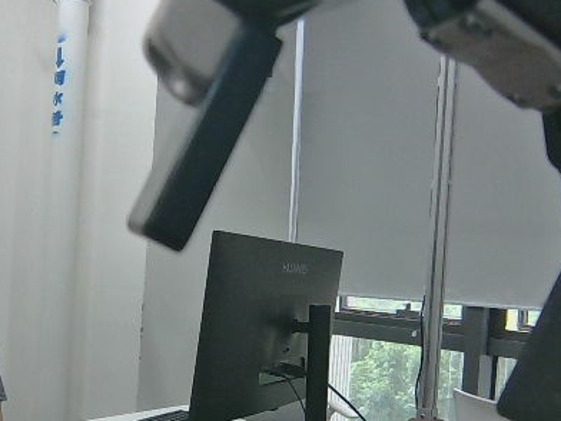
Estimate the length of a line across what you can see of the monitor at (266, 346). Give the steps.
Actual span ≈ 31.4 cm
Edges: (258, 412), (280, 242)
Span in pixels = √((280 − 258)² + (412 − 242)²) = 171 px
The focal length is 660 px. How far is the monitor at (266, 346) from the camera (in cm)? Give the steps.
Depth = focal length × actual span ÷ span in pixels = 660 × 31.4 ÷ 171 = 121.2 cm
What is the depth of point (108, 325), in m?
2.52
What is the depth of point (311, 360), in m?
1.24
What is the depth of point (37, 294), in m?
2.61
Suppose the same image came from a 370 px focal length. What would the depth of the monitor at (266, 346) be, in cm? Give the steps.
Depth = focal length × actual span ÷ span in pixels = 370 × 31.4 ÷ 171 = 67.9 cm
